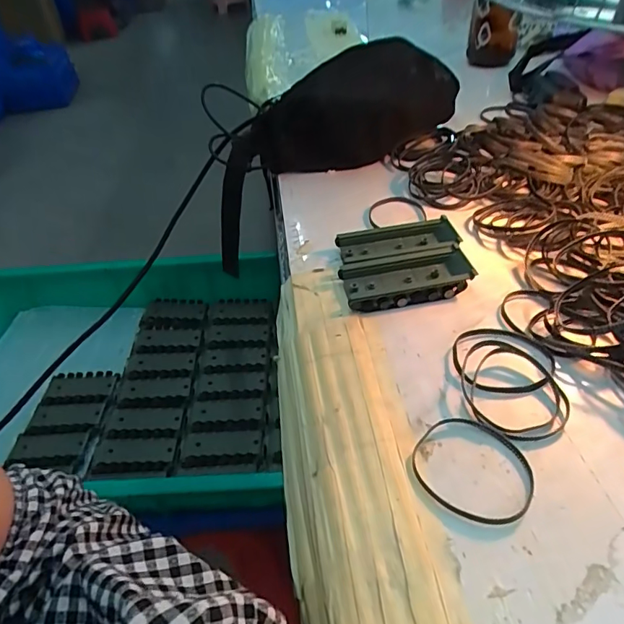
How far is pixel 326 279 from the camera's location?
40.5 centimetres

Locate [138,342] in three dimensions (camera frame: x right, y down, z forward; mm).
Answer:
(-243, 43, 678)

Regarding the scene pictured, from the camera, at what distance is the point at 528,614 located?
21.7 cm

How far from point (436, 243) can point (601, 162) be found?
0.682 feet

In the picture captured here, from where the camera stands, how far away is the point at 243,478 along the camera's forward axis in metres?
0.447

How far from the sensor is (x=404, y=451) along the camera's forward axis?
11.00 inches

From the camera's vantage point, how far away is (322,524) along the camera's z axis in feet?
0.823

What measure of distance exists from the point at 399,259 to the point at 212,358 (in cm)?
34.4

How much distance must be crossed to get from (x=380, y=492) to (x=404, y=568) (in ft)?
0.128

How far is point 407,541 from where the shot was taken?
0.237 meters

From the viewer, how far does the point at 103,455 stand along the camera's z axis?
545mm

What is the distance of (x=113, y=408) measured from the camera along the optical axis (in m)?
0.595

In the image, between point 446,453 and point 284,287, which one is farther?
point 284,287

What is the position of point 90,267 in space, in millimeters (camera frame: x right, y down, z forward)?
(-323, -65, 708)

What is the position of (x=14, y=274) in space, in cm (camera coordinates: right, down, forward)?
(-43.8, -5.5, 71.3)

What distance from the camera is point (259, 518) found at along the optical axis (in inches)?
19.52

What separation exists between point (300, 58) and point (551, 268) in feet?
2.249

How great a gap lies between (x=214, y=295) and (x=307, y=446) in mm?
470

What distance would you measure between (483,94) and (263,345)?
0.553 m

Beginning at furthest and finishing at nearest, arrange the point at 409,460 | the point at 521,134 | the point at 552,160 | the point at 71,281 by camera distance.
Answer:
the point at 71,281 > the point at 521,134 > the point at 552,160 > the point at 409,460

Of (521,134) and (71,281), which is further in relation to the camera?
(71,281)

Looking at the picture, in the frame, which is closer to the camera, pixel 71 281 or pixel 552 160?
pixel 552 160

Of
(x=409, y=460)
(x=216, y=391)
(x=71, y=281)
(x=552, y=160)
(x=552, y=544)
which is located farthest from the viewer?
(x=71, y=281)
